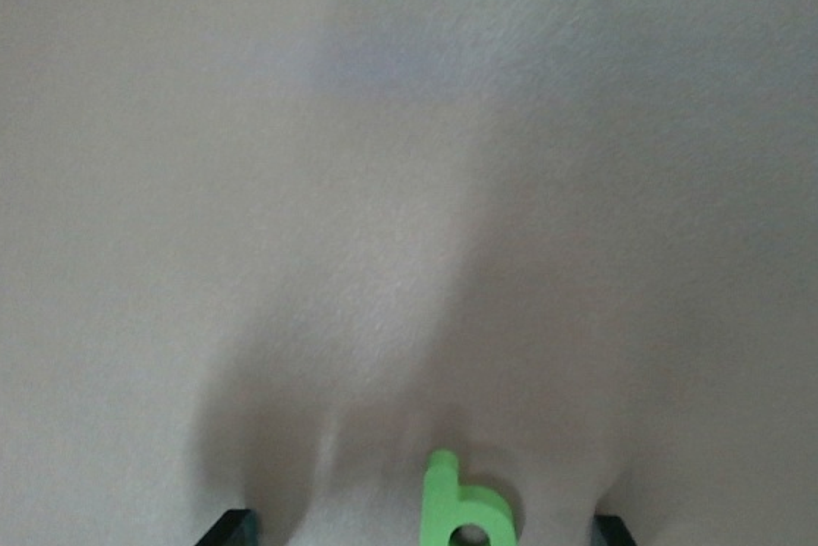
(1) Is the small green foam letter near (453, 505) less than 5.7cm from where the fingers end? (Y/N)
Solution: Y
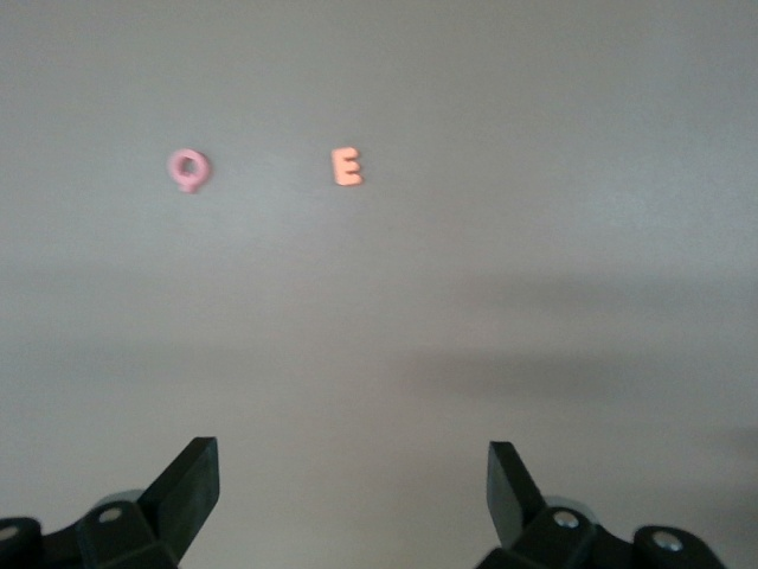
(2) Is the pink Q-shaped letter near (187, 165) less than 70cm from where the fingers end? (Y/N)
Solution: Y
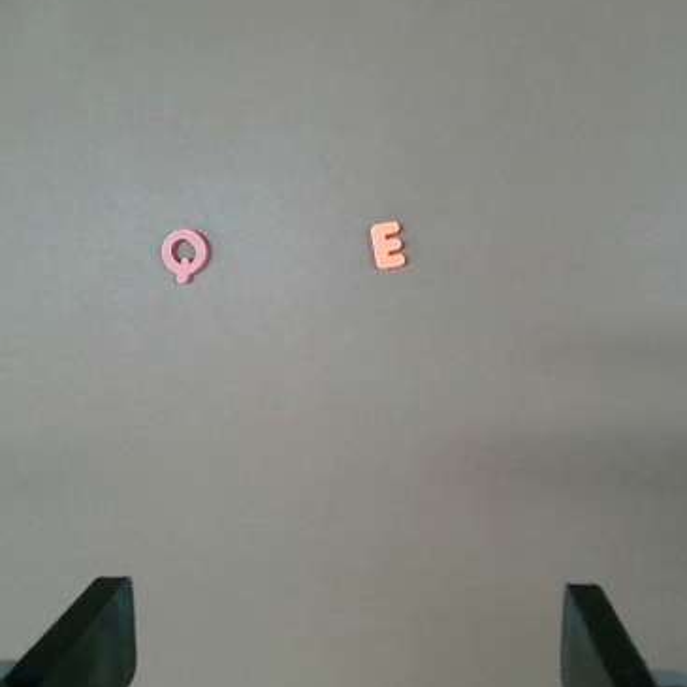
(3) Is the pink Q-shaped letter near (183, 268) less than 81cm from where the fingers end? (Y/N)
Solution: Y
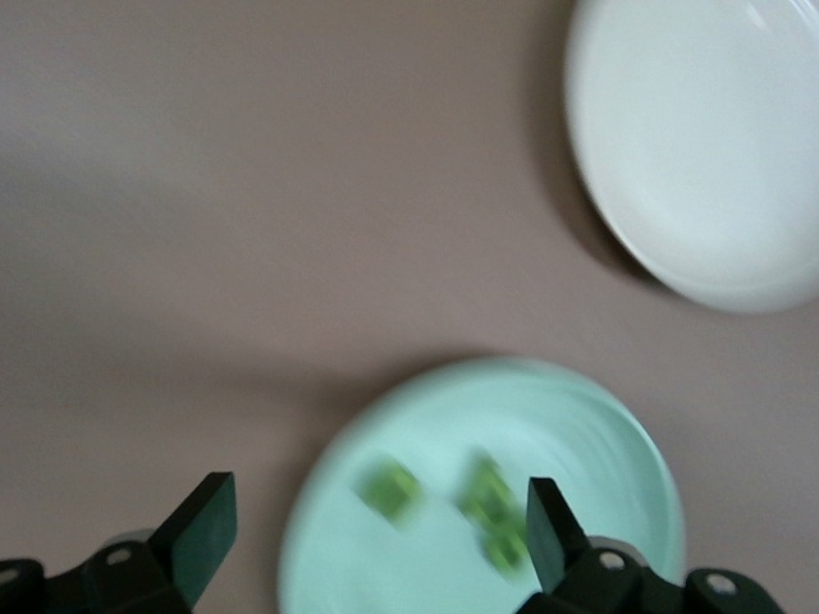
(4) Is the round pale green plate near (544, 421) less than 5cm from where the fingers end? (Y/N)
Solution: N
